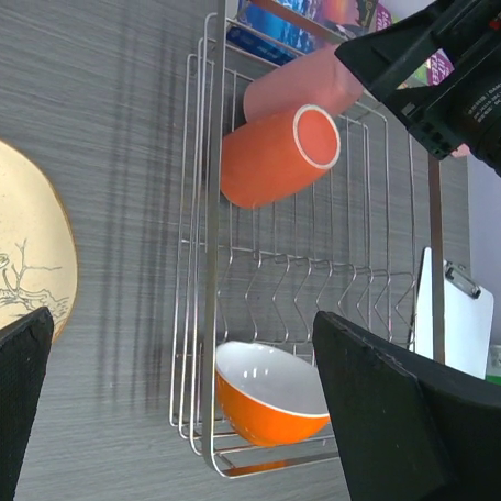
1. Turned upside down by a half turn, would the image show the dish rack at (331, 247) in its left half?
yes
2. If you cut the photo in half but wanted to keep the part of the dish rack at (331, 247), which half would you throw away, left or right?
left
